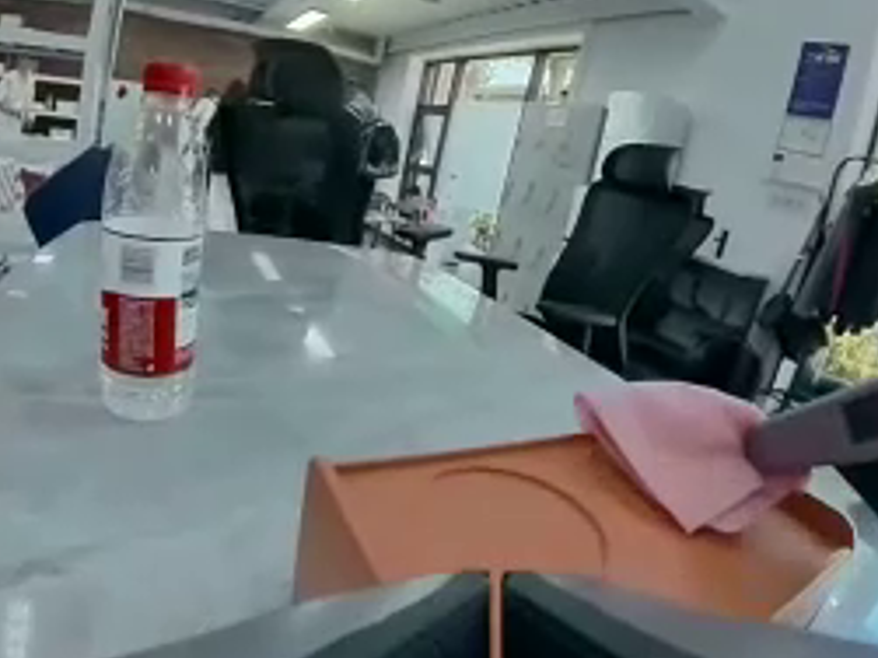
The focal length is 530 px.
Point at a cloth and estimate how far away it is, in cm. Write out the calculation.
Position in the image: (673, 453)
Opposite edges: (635, 381), (762, 517)
Size in pixels = √((762 − 635)² + (517 − 381)²) = 186 px
Physical size ≈ 9.5 cm
Distance = focal length × physical size ÷ size in pixels = 530 × 9.5 ÷ 186 = 27.1 cm
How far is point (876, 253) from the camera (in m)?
2.202
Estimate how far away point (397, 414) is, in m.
0.414
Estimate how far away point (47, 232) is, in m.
1.080
